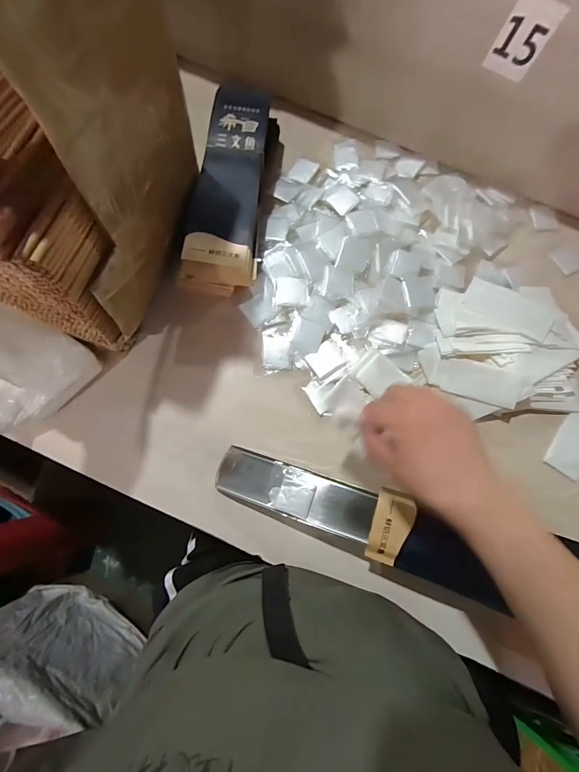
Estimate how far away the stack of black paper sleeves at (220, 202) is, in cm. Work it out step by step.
Opposite edges: (240, 86), (216, 294)
Actual size ≈ 27.7 cm
Apparent size = √((240 - 216)² + (294 - 86)²) = 209 px
Focal length ≈ 350 px
Distance from the camera = focal length · actual size / apparent size = 350 · 27.7 / 209 = 46.4 cm
